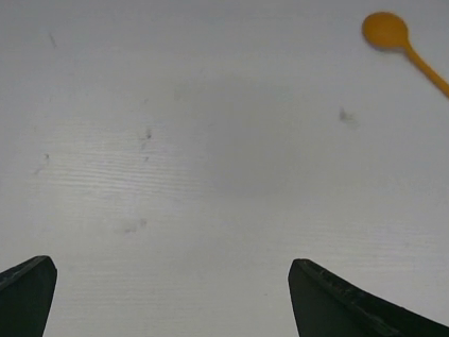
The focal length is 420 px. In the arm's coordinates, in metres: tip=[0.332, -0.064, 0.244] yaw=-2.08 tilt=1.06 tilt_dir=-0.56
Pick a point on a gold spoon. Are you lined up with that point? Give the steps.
Gold spoon: pixel (385, 31)
Spot straight below the gripper: (159, 283)
Offset right in the picture ~ 0.220 m
Offset up in the picture ~ 0.246 m
Picture right, in the arm's axes = (cos(yaw), sin(yaw)) = (cos(-2.08), sin(-2.08)) = (-0.487, -0.873)
Picture up, in the arm's axes = (-sin(yaw), cos(yaw)) = (0.873, -0.487)
Move = offset right * picture right + offset up * picture up = 0.220 * (-0.487, -0.873) + 0.246 * (0.873, -0.487) = (0.108, -0.312) m
Goal = tip + move = (0.332, -0.064) + (0.108, -0.312) = (0.440, -0.376) m
Distance to move = sqrt(0.108**2 + (-0.312)**2) = 0.330 m
Lined up (within 0.02 m)? 0.330 >= 0.02, so no
